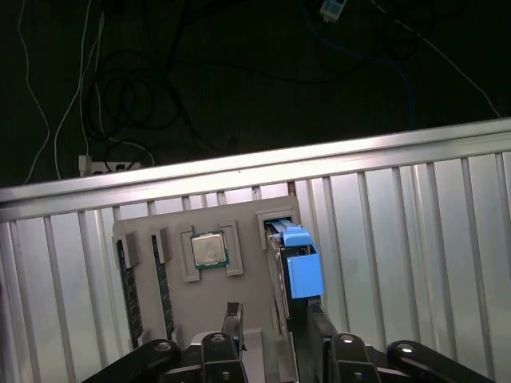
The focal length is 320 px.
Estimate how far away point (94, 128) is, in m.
1.194
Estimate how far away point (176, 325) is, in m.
0.348
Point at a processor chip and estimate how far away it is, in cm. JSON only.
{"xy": [209, 249], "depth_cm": 33.6}
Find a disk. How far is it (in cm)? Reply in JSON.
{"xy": [298, 267], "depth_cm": 19.7}
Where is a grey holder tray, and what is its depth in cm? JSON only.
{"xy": [239, 287], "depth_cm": 34.9}
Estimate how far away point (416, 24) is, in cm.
117.9
